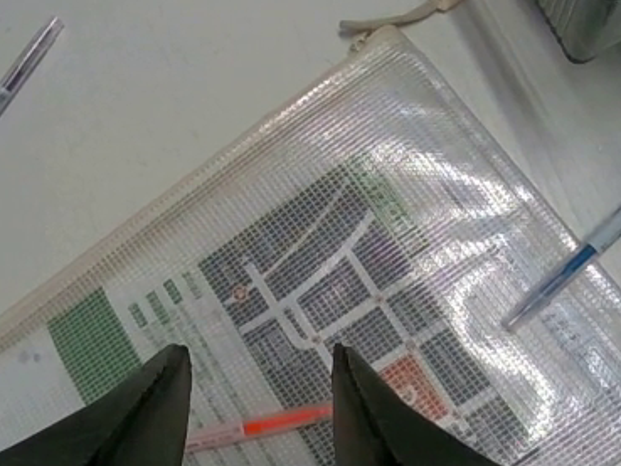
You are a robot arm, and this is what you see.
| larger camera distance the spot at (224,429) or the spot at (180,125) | spot at (180,125) |
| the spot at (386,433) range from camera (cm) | 9.3 |
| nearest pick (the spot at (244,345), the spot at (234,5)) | spot at (244,345) |
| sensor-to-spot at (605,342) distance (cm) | 30.3 |
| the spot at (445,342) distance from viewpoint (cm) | 31.4 |
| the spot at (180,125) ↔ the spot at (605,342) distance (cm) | 24.5 |
